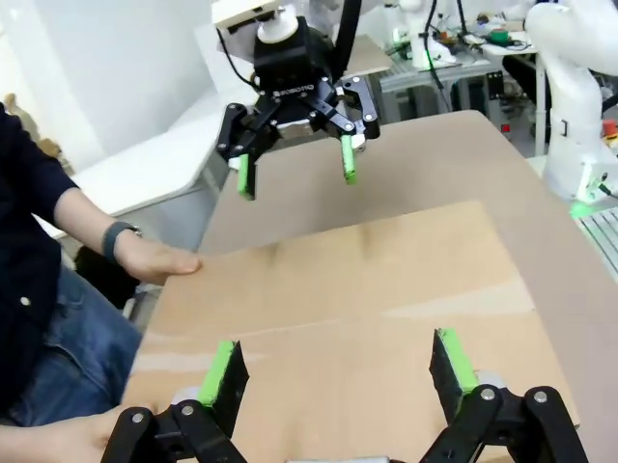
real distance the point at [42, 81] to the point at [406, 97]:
2.02 m
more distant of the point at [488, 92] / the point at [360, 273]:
the point at [488, 92]
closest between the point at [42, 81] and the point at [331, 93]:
the point at [331, 93]
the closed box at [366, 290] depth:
0.28 m
